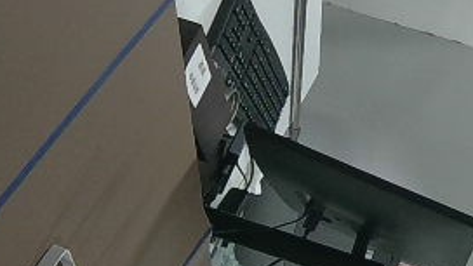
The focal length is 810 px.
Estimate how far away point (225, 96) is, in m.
1.117
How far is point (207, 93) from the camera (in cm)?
103.5
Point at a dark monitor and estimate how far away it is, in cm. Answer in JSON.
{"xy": [395, 219], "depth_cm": 106.4}
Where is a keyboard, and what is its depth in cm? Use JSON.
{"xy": [244, 49], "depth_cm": 125.5}
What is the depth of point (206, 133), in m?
1.074
